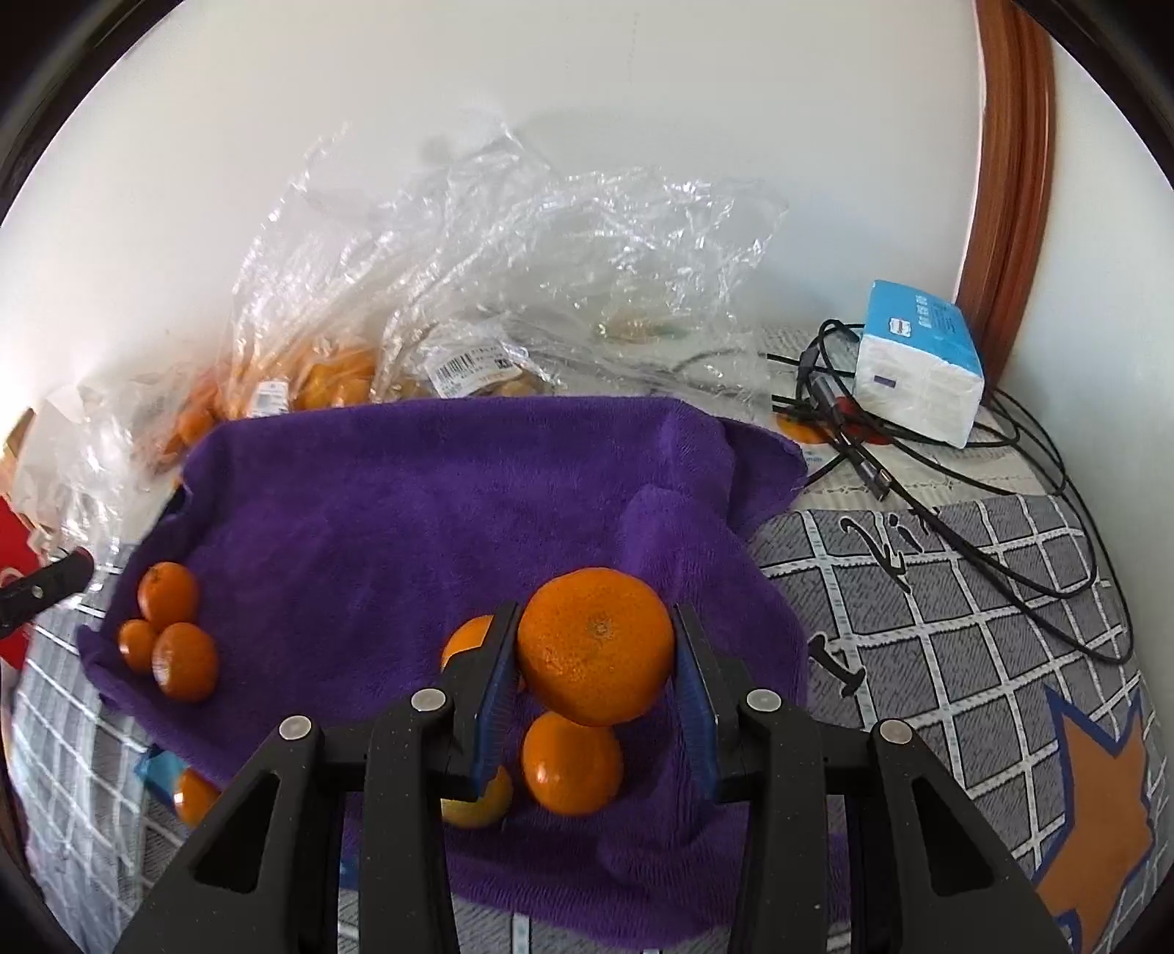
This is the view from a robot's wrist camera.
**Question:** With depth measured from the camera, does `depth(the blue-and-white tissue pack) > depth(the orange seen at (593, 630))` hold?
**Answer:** Yes

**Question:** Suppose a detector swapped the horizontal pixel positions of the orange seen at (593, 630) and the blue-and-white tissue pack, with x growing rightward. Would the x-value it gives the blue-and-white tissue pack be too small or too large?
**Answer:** Too small

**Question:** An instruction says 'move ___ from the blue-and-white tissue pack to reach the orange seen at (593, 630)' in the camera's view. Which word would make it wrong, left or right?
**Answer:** Right

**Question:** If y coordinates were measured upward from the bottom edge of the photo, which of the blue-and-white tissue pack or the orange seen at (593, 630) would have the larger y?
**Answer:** The blue-and-white tissue pack

